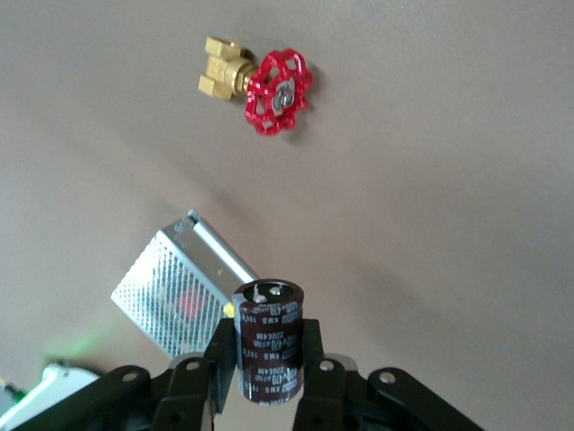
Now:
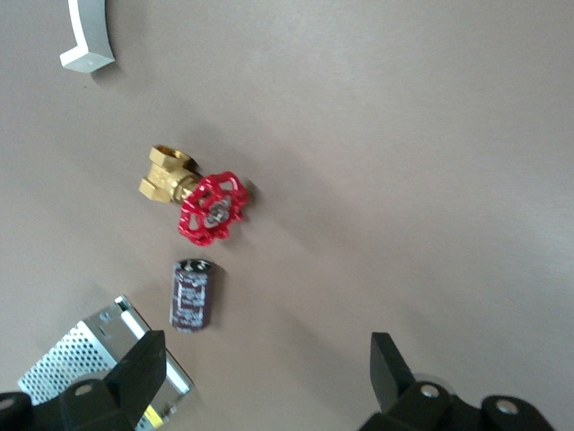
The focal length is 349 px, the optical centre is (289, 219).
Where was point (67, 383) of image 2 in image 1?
[154, 296]
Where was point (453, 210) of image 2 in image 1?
[556, 57]
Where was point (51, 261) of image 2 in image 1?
[121, 184]
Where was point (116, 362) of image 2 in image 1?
[195, 267]
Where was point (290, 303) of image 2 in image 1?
[363, 194]
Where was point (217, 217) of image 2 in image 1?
[283, 101]
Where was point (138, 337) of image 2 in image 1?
[212, 246]
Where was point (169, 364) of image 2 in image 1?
[243, 270]
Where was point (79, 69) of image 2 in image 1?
out of view
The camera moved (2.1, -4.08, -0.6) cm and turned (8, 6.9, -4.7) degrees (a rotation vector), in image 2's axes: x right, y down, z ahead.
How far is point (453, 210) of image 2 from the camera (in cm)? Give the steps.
Same point in image 1: (556, 57)
Lens distortion: small
With the camera's turn undone = (556, 57) rotated by (-8, -6.9, 4.7) degrees = (493, 141)
Disparity in y = 141 − 210 = -69 px
Pixels from centre = 141 − 219 = -78 px
Depth = (focal length × move down − pixels from centre × move ahead) ÷ disparity = (349 × (-4.08) − (-78) × (-0.6)) ÷ (-69) = (-1423.92 − 46.8) ÷ (-69) = -1470.72 ÷ (-69) = 21.3 cm
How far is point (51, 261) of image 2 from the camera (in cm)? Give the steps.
Same point in image 1: (121, 184)
Lens distortion: small
With the camera's turn undone = (121, 184) rotated by (-8, -6.9, 4.7) degrees = (69, 216)
Disparity in y = 216 − 261 = -45 px
Pixels from centre = 216 − 219 = -3 px
Depth = (focal length × move down − pixels from centre × move ahead) ÷ disparity = (349 × (-4.08) − (-3) × (-0.6)) ÷ (-45) = (-1423.92 − 1.8) ÷ (-45) = -1425.72 ÷ (-45) = 31.7 cm
